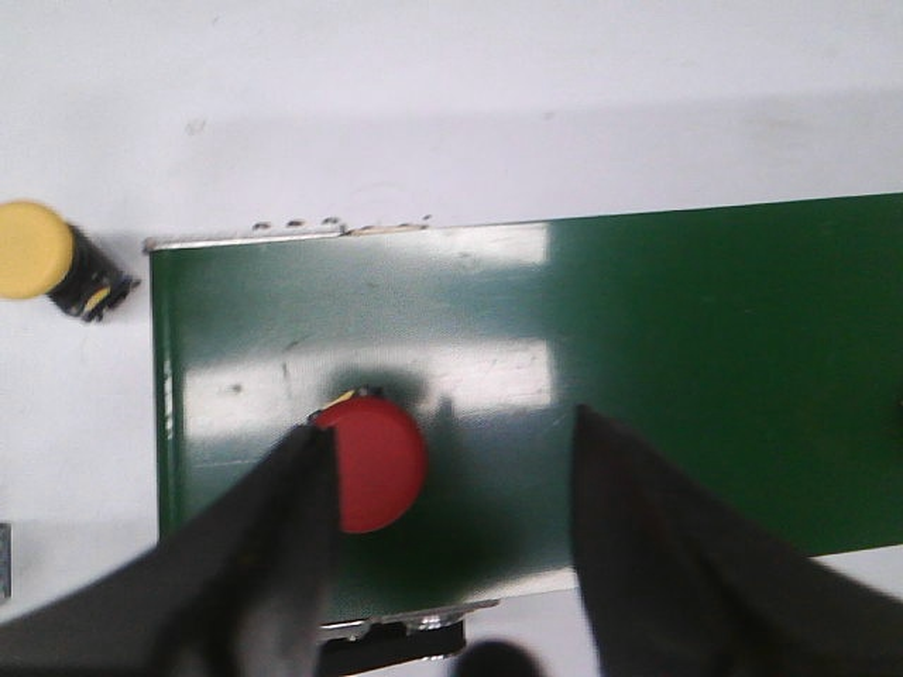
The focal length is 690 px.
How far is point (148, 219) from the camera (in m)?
0.341
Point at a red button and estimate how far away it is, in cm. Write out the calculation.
Location: (381, 447)
Opposite edges: (359, 396), (393, 521)
Apparent span = sqrt((393 - 359)**2 + (521 - 396)**2) = 130 px
True span ~ 4.2 cm
Distance = focal length * true span / apparent span = 690 * 4.2 / 130 = 22.3 cm
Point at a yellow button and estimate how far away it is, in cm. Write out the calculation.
Location: (35, 239)
Opposite edges: (37, 205), (37, 295)
Apparent span = 295 - 205 = 90 px
True span ~ 3.4 cm
Distance = focal length * true span / apparent span = 690 * 3.4 / 90 = 26.1 cm
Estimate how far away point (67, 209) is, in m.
0.339
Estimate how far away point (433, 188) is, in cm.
35.4
